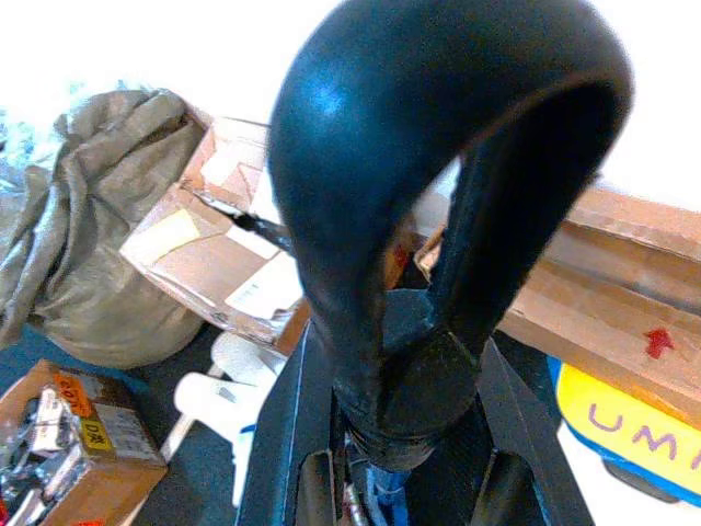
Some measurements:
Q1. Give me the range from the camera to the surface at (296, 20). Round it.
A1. Looks like 47 cm.

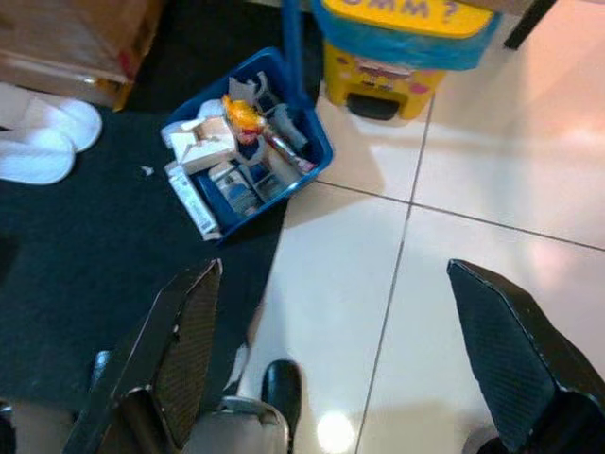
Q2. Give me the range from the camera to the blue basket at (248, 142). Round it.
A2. Looks like 73 cm.

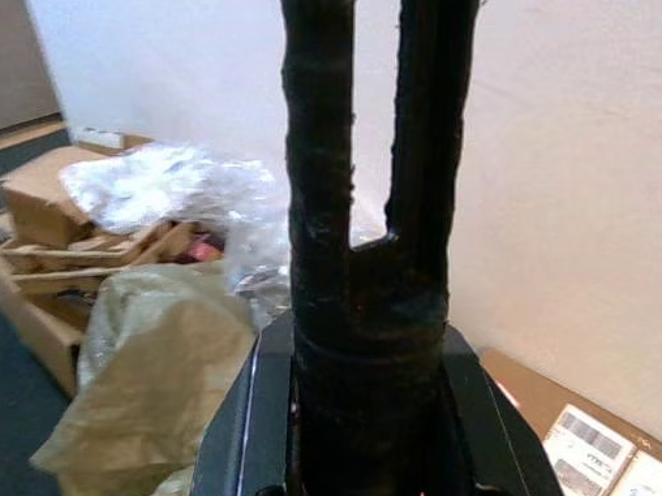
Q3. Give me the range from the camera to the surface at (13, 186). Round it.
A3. Looks like 102 cm.

